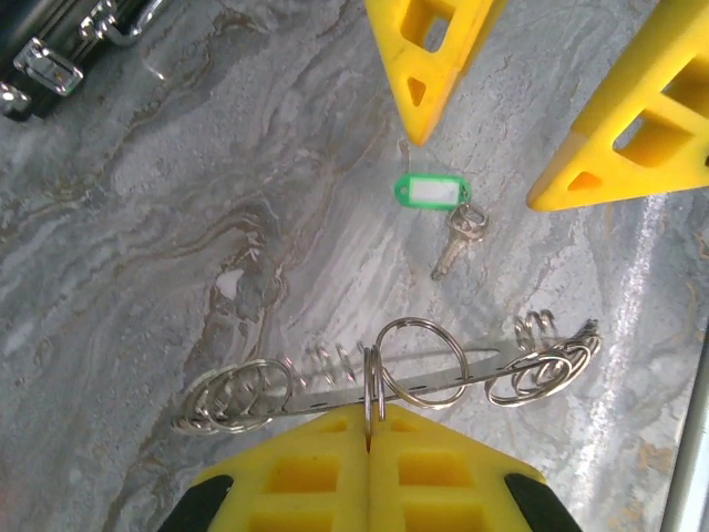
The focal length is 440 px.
> is the case located at <44, 44> right of your jaws? Write 1 for yes and 0 for no.
0
> For moving the case located at <44, 44> to the key located at <449, 255>, state the direction in the image: up or down.
down
> In the photo, does the key located at <449, 255> sit to the right or to the left of the fingertips?
right
